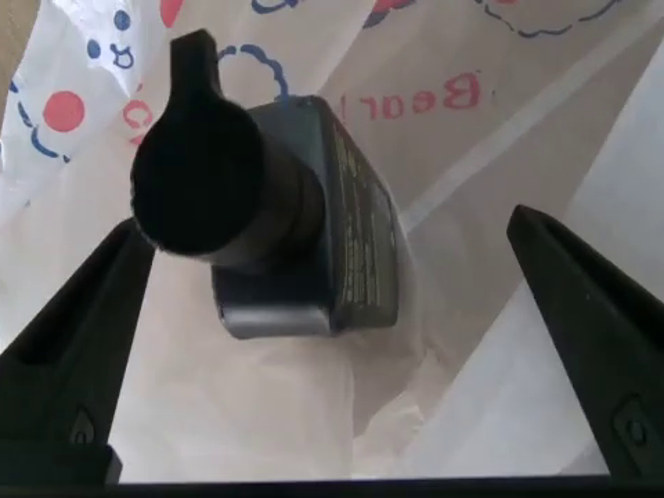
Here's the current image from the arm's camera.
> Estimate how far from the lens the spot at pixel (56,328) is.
77 millimeters
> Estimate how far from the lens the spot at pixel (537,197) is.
182 millimeters
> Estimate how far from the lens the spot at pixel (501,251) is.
181 millimeters
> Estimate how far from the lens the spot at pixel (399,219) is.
193 millimeters
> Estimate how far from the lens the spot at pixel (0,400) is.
65 millimeters
